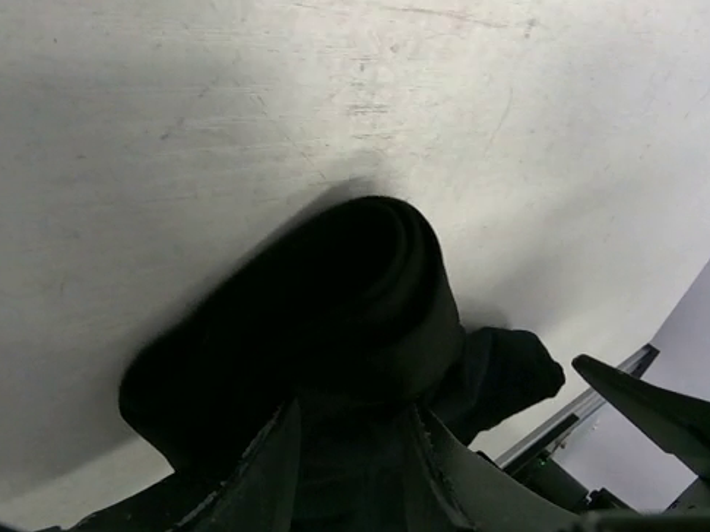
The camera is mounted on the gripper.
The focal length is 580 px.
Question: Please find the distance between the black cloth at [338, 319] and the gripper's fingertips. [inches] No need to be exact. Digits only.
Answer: 1

